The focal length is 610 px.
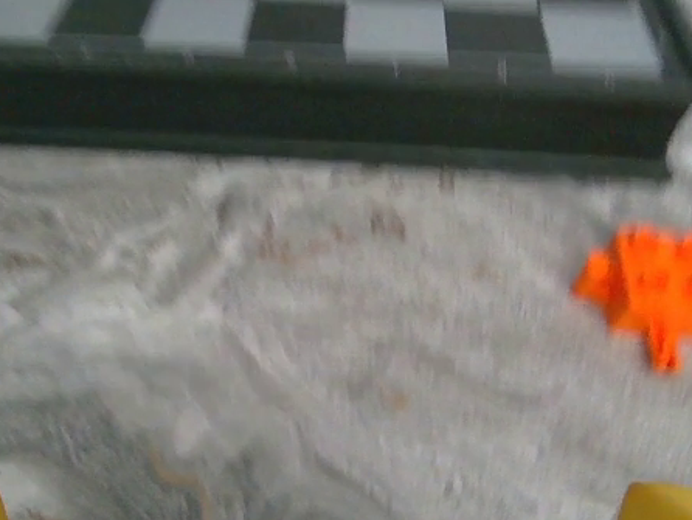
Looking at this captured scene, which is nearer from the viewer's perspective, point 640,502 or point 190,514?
point 640,502

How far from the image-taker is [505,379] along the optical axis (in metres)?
0.205

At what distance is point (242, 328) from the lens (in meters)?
0.210

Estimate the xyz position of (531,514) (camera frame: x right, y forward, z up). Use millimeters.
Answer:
(54, 178, -75)

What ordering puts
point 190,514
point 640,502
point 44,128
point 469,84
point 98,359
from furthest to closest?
point 44,128
point 469,84
point 98,359
point 190,514
point 640,502

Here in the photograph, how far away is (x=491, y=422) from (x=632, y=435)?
0.044 meters

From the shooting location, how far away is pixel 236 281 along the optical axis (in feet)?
0.729

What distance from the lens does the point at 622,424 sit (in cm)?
19.8

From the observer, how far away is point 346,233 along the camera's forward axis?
0.239m

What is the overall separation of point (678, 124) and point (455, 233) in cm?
9.5

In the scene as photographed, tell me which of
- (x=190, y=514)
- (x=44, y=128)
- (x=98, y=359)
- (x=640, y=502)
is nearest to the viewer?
(x=640, y=502)

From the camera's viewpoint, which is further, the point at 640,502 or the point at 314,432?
the point at 314,432

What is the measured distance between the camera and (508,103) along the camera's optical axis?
0.787 ft

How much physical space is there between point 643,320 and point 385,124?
0.391 ft

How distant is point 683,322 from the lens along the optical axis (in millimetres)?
210

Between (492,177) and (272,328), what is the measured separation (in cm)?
11.6

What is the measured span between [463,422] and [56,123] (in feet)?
0.666

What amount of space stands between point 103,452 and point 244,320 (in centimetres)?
6.3

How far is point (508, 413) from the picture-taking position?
0.197 metres

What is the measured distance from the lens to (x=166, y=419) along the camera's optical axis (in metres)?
0.188

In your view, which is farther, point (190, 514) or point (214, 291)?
point (214, 291)

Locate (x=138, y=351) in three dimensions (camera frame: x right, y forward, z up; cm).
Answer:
(-7.1, 20.2, -3.1)

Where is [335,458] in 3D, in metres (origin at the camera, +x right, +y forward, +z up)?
(-0.003, 0.184, -0.061)
